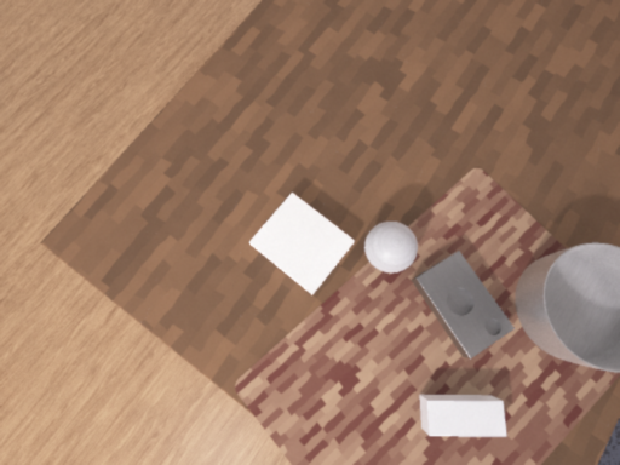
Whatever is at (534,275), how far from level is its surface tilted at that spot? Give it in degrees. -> 87 degrees
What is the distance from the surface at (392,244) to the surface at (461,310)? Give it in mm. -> 136 mm
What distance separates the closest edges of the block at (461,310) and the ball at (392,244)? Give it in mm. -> 19 mm
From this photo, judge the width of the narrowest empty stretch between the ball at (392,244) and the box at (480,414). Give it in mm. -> 154 mm
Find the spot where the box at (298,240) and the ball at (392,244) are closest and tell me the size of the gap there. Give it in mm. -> 14 mm
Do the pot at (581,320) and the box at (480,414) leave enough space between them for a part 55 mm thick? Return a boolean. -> True
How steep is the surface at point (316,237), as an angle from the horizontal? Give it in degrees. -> 0 degrees
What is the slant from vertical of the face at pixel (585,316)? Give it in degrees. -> 90 degrees
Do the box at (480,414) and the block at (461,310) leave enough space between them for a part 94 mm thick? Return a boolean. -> False
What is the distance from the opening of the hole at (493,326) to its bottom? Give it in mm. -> 8 mm
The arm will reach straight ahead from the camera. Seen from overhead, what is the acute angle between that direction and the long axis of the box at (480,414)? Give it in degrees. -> 90 degrees
